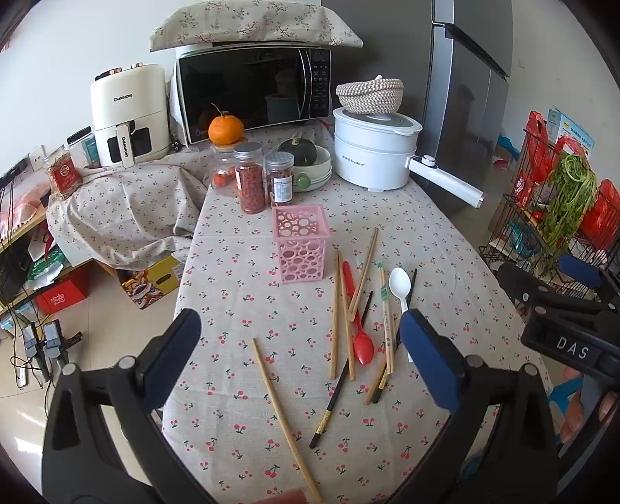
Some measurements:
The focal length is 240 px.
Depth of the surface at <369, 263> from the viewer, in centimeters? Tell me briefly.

The distance between the lens and the surface at <369, 263> is 40.2 centimeters.

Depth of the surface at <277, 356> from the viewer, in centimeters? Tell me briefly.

The distance between the lens and the surface at <277, 356> is 28.7 centimeters.

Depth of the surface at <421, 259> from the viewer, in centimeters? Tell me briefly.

The distance between the lens and the surface at <421, 259> is 41.2 centimeters.

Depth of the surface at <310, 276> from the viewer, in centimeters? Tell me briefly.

The distance between the lens and the surface at <310, 276> is 37.5 centimeters.

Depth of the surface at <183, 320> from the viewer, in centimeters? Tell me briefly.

The distance between the lens and the surface at <183, 320> is 8.9 centimeters.

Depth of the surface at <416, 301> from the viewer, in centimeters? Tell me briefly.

The distance between the lens and the surface at <416, 301> is 34.4 centimeters.

